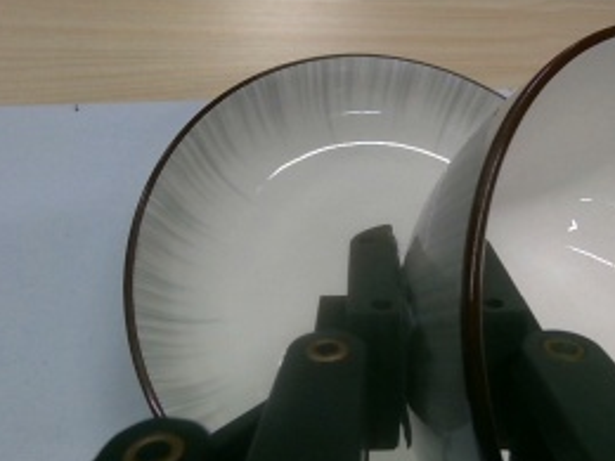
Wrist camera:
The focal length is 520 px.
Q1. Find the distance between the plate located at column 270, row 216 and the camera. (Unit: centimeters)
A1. It's roughly 18.4 cm from the lens.

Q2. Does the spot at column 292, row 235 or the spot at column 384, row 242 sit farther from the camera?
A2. the spot at column 292, row 235

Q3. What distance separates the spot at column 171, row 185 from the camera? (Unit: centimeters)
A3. About 16.3 cm from the camera.

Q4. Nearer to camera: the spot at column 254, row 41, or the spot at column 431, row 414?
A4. The spot at column 431, row 414 is in front.

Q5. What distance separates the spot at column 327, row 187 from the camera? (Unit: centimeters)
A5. The spot at column 327, row 187 sits about 19.5 cm away.

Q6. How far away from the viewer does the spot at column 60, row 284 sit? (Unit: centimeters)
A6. I'd say 17.0 cm.

